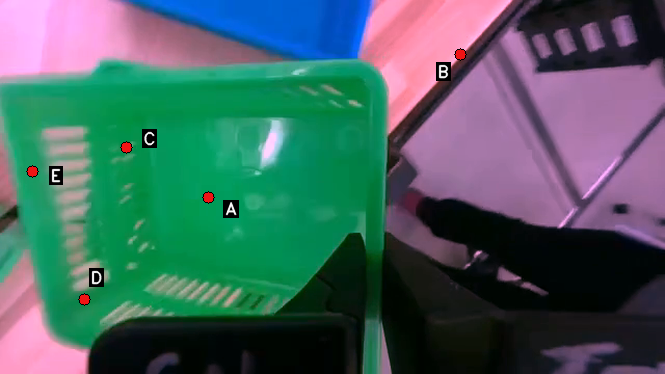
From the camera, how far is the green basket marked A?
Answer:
about 7.0 inches
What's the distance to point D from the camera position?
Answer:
about 6.2 inches
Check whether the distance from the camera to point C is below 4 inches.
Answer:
no
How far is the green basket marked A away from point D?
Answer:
about 2.9 inches
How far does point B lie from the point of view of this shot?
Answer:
about 14.2 inches
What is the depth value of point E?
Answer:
about 5.2 inches
